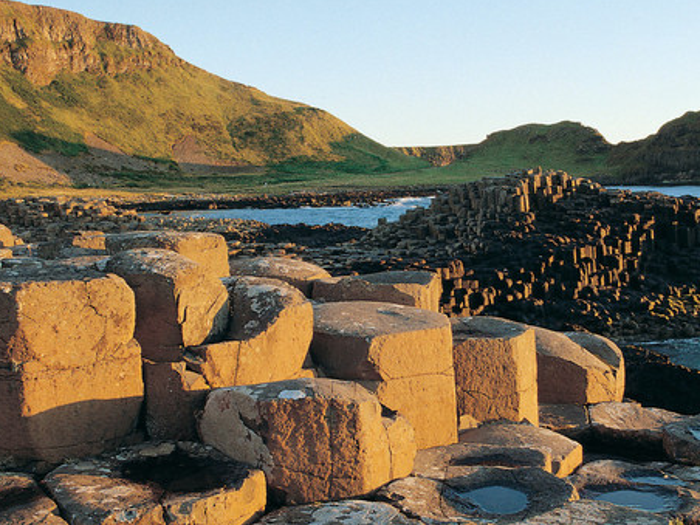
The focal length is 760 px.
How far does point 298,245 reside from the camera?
3299cm

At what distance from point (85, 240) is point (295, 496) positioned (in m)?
5.50

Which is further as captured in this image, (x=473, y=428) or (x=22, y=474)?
(x=473, y=428)

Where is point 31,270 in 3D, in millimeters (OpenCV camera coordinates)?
(-2515, 63, 6270)

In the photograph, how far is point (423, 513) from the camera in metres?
5.17

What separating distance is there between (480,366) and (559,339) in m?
2.77

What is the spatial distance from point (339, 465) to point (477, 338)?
2842mm

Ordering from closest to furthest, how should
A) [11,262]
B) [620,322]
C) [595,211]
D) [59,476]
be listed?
[59,476]
[11,262]
[620,322]
[595,211]

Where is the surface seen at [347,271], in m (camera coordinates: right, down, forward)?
(-0.05, 0.29, 23.42)

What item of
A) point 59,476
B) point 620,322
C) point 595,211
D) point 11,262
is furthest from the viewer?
point 595,211

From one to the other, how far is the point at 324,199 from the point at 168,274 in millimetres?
68862

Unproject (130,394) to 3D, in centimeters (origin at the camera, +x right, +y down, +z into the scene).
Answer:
(-164, 100, 588)

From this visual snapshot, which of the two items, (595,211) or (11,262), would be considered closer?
(11,262)

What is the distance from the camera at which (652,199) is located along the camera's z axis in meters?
29.6

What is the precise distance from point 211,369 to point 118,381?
0.68 metres

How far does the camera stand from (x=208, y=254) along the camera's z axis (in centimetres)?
830

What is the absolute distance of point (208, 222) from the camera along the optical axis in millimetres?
44385

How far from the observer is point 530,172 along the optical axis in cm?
3220

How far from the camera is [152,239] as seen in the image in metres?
8.13

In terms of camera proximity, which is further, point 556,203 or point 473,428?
point 556,203

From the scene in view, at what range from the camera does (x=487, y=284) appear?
2117 centimetres

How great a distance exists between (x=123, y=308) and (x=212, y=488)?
1576mm

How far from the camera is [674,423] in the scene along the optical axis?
7.86 m
